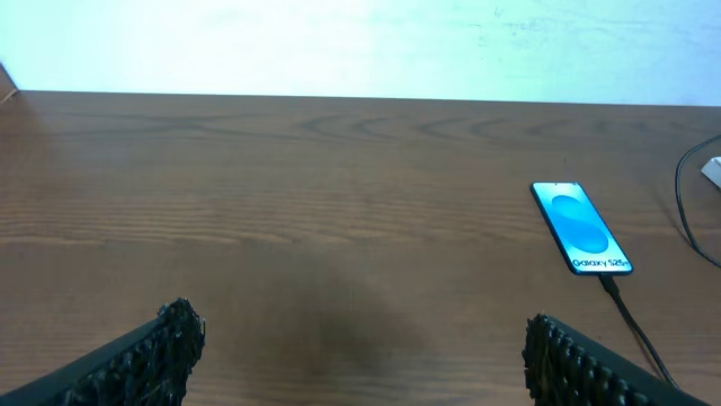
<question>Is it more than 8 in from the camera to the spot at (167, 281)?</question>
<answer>yes</answer>
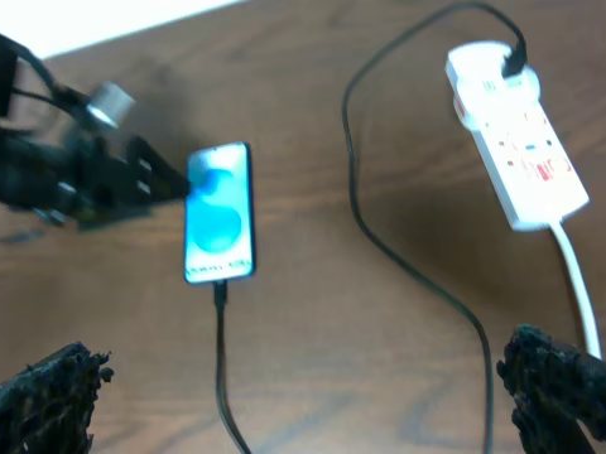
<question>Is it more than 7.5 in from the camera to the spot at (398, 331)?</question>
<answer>yes</answer>
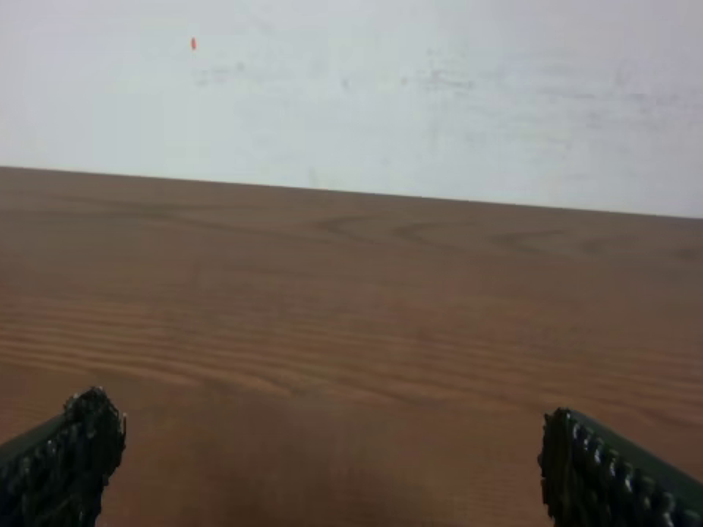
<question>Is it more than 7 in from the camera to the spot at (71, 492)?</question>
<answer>no</answer>
